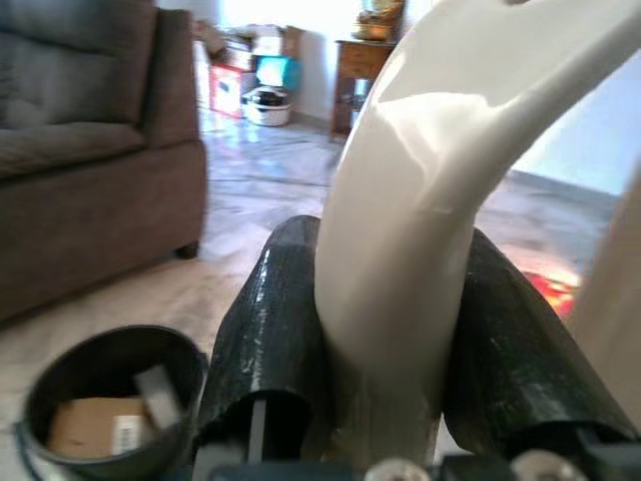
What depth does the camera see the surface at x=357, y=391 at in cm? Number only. 6.2
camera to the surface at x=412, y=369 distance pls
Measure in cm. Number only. 6.0
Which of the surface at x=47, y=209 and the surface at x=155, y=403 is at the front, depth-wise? surface at x=155, y=403
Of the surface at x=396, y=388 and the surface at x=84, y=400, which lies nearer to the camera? surface at x=396, y=388
